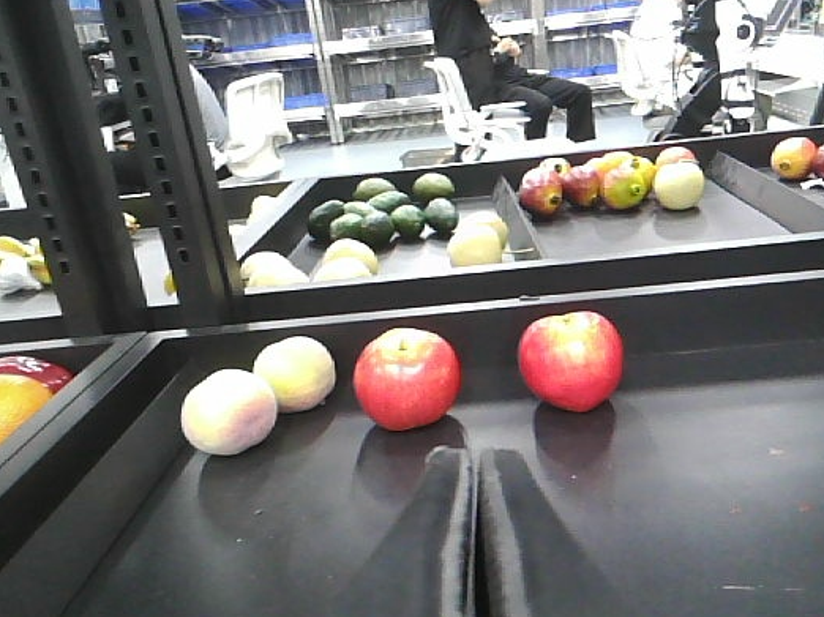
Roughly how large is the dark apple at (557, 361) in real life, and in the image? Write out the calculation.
Actual size ≈ 9.4 cm
Endpoints: (518, 361), (622, 361)
Apparent size = 622 − 518 = 104 px
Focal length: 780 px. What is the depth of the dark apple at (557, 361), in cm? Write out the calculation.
Distance from the camera = focal length × actual size ÷ apparent size = 780 × 9.4 ÷ 104 = 70.5 cm
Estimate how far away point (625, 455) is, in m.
0.65
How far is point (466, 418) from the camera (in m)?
0.74
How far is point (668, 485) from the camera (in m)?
0.60
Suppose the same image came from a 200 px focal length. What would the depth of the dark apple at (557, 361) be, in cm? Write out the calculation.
Distance from the camera = focal length × actual size ÷ apparent size = 200 × 9.4 ÷ 104 = 18.1 cm
